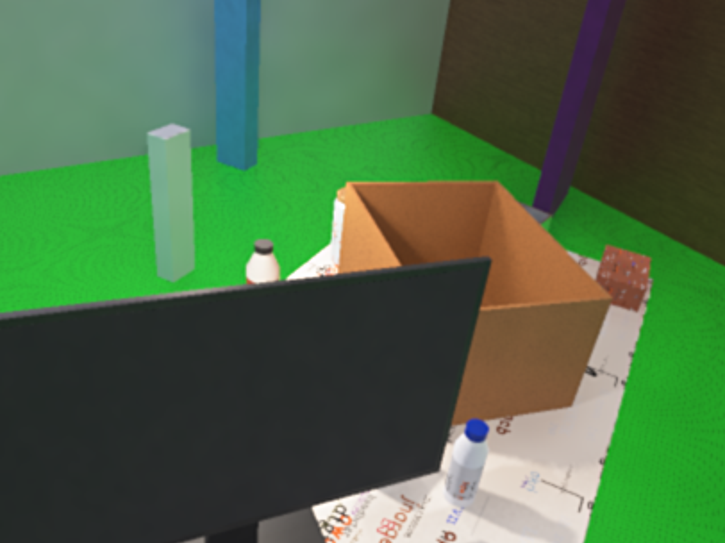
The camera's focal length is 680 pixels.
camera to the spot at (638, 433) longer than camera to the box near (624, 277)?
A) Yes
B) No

A) Yes

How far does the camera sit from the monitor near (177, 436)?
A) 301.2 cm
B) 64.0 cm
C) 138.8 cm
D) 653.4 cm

B) 64.0 cm

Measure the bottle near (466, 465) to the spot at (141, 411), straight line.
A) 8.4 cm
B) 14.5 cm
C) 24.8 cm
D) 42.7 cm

D) 42.7 cm

